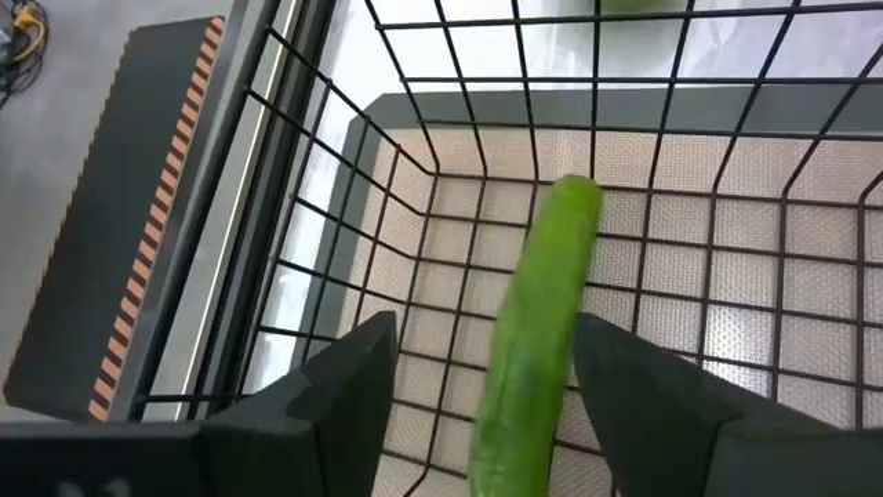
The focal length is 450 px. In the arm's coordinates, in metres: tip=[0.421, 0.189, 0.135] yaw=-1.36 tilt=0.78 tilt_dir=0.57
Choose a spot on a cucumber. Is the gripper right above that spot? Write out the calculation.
Cucumber: at (537, 332)
Spot straight below the gripper: (535, 366)
Gap right in the image ≈ 0.002 m
Gap up in the image ≈ 0.014 m
Image right, in the arm's axes = (cos(yaw), sin(yaw)) = (cos(-1.36), sin(-1.36)) = (0.209, -0.978)
Image up, in the arm's axes = (-sin(yaw), cos(yaw)) = (0.978, 0.209)
Move = gap right × image right + gap up × image up = 0.002 × (0.209, -0.978) + 0.014 × (0.978, 0.209) = (0.014, 0.001) m
New position = tip + move = (0.421, 0.189) + (0.014, 0.001) = (0.435, 0.190) m
Distance to move = √(0.014² + 0.001²) = 0.014 m
Lined up (within 0.02 m)? 0.014 < 0.02, so yes
